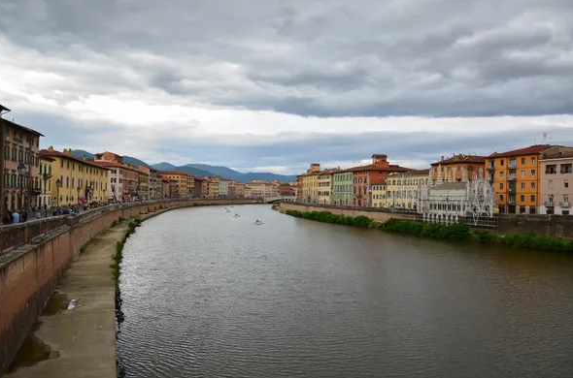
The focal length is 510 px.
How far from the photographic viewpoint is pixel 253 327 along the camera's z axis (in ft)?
62.9

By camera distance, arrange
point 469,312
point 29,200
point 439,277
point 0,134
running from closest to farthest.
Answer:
point 469,312, point 439,277, point 0,134, point 29,200

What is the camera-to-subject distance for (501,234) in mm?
47511

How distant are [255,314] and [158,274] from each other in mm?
10480

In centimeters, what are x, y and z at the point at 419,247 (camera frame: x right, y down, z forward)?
(1146, 508, 4388)

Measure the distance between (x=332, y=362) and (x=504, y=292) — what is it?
1375 cm

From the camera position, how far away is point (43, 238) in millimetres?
19135

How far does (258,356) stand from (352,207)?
59.6m

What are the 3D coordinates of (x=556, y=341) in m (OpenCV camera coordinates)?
(9.60, 5.43, 18.03)

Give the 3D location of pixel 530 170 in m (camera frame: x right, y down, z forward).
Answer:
(25.94, -2.01, 53.95)

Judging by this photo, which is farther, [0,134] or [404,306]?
[0,134]

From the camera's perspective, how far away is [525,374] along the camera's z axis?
15.1m

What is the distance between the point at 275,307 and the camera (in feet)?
72.1

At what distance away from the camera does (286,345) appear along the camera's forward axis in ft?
56.6

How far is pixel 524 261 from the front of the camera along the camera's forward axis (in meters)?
35.7

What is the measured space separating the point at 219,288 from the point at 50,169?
35.2 metres

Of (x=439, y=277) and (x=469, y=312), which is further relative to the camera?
(x=439, y=277)

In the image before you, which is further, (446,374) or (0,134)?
(0,134)

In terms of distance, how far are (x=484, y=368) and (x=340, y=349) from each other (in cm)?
448

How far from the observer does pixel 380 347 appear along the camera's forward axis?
17.2 metres

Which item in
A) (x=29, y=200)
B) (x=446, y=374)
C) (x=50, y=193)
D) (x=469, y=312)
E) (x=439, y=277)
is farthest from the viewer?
(x=50, y=193)

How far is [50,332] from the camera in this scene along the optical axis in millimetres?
15546

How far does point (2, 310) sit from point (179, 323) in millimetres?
7733
